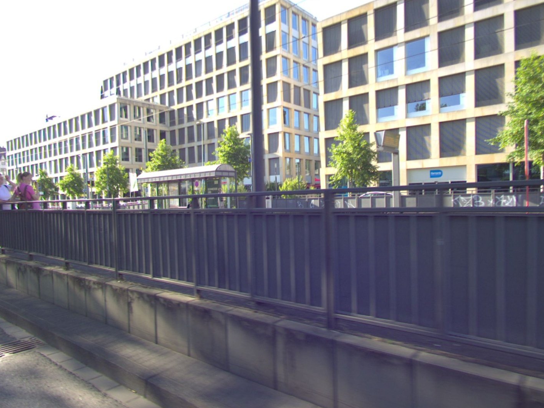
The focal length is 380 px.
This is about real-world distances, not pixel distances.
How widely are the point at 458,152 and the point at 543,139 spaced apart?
36.1 feet

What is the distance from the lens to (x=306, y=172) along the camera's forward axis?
6351cm

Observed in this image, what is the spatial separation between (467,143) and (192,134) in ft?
162

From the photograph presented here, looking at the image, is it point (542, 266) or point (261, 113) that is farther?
point (261, 113)

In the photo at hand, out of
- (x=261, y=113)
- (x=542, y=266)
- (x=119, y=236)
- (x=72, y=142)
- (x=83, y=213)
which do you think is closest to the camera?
(x=542, y=266)

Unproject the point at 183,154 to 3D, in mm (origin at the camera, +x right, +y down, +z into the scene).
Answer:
(-16795, -9021, 71749)

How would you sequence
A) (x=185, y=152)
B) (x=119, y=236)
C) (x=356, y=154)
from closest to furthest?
(x=119, y=236) < (x=356, y=154) < (x=185, y=152)

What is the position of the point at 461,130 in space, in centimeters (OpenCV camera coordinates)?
(1563, -590, 3271)

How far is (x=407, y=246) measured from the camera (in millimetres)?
2323

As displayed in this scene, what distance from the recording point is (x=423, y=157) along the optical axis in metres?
34.6

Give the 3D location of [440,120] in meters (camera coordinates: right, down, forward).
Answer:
(14.20, -6.86, 33.40)

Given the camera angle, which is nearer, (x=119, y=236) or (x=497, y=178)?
(x=497, y=178)

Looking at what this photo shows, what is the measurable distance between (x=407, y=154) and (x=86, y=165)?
4950cm

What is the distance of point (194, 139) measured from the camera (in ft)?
227

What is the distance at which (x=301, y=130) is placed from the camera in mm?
61630

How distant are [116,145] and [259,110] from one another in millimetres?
68852

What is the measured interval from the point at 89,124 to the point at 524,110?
7017 centimetres

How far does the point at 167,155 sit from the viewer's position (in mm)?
46570

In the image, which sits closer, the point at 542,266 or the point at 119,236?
the point at 542,266

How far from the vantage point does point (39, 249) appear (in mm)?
5787

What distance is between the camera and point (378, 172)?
36865mm

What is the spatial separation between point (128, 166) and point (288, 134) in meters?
29.6

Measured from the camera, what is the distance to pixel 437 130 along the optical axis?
33635 mm
